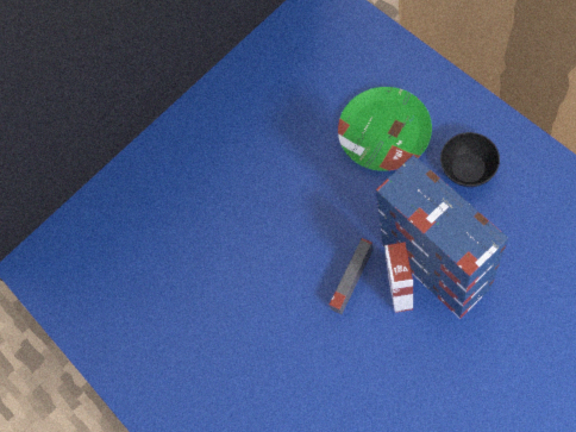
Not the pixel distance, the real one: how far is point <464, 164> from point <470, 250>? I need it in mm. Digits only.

327

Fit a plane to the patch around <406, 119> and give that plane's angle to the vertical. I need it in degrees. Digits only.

90

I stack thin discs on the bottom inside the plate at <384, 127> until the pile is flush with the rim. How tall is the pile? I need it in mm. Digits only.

10

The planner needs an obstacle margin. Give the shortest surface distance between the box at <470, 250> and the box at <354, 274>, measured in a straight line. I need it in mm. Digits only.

16

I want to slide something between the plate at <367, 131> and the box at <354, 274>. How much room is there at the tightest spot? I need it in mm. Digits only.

125

